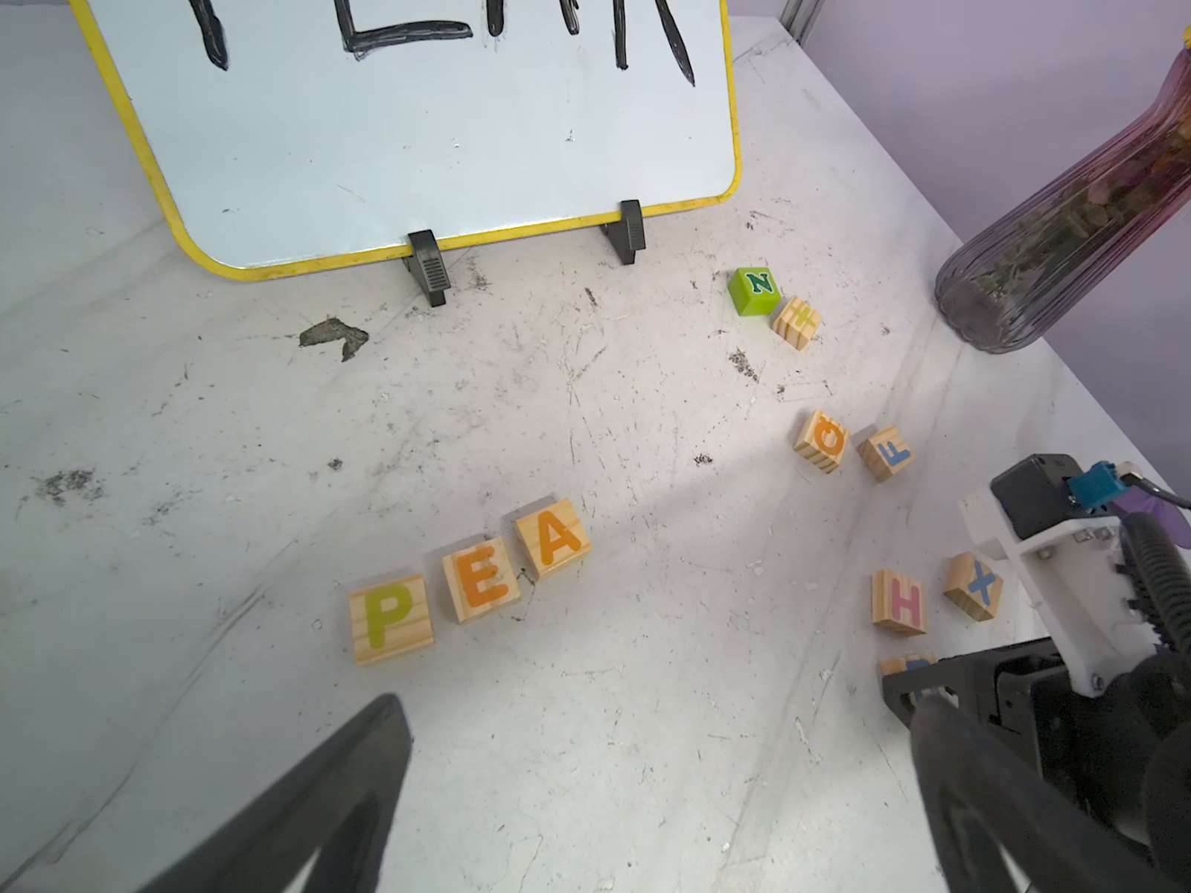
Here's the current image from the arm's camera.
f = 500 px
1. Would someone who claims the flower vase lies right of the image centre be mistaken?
No
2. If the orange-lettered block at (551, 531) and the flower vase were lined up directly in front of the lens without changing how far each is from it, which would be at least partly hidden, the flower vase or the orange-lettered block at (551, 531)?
The flower vase
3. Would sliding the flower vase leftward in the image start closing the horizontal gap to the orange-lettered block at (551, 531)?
Yes
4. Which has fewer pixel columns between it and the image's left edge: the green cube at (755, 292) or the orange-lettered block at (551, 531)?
The orange-lettered block
